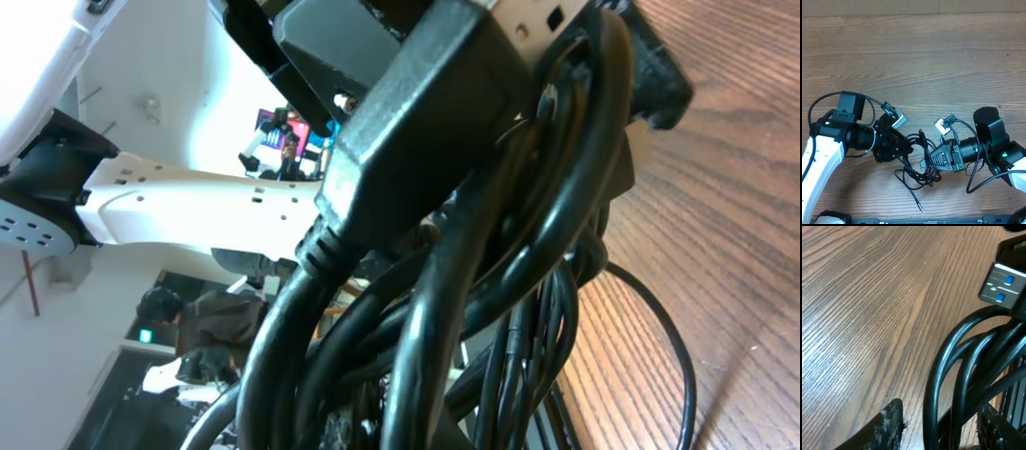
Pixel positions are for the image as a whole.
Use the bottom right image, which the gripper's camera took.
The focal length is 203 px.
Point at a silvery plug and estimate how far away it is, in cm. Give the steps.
Position in the image: (1005, 285)
Endpoints: (996, 304), (1012, 268)
Apparent span = sqrt((1012 - 996)^2 + (304 - 268)^2) = 39 px
Physical span ≈ 1.6 cm
Depth = focal length * physical span / apparent span = 203 * 1.6 / 39 = 8.3 cm
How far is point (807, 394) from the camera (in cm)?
19.0
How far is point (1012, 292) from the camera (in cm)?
9.0
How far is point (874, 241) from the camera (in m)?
0.285
